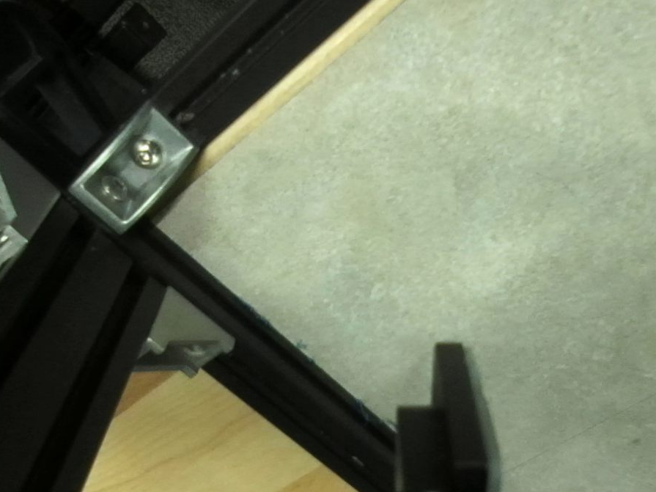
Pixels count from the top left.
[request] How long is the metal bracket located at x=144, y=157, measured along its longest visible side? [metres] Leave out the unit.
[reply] 0.034
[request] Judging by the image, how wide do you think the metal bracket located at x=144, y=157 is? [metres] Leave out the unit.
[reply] 0.021
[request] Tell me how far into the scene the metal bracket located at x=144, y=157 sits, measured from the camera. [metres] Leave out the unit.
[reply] 0.230
